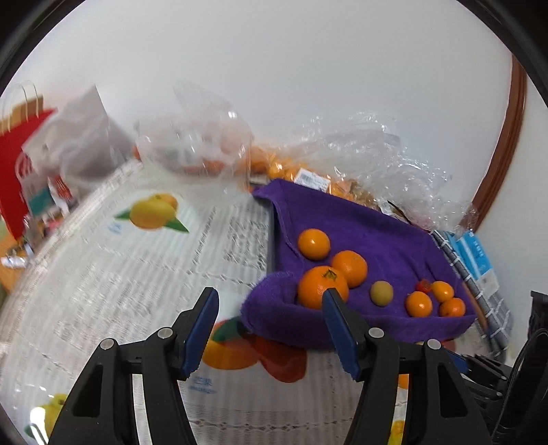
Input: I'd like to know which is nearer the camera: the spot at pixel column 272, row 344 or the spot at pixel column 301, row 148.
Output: The spot at pixel column 272, row 344
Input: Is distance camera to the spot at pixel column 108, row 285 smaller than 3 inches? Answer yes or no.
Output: No
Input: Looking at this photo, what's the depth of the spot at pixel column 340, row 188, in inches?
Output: About 13.9 inches
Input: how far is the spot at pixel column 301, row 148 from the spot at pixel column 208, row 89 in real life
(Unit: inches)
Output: About 9.0 inches
